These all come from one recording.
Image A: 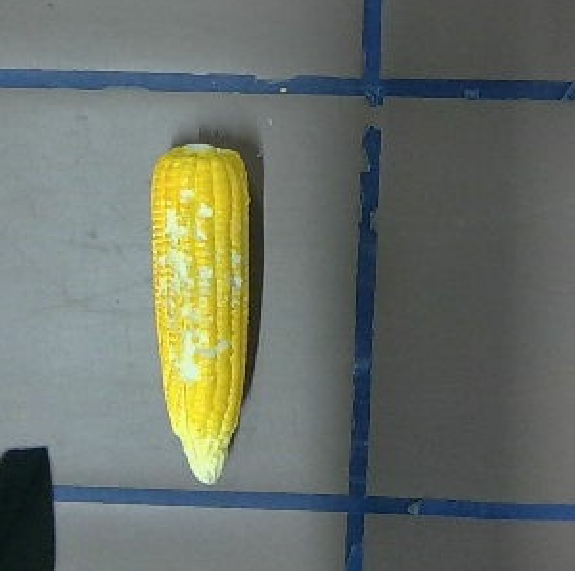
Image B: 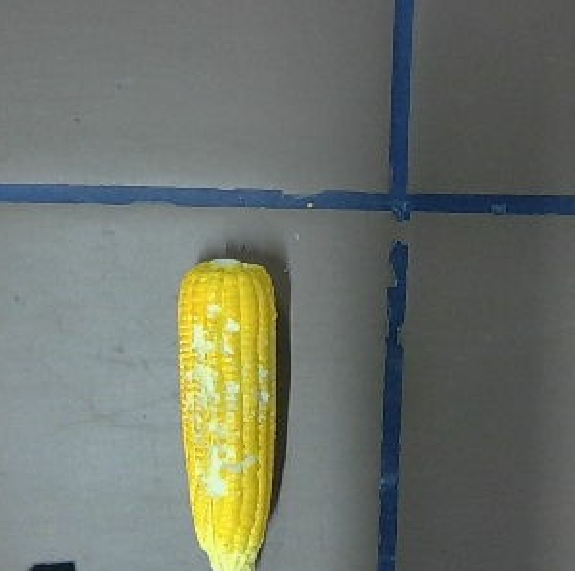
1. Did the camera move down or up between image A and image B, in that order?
up
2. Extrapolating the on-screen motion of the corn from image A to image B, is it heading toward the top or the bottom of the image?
the bottom
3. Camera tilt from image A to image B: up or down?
up
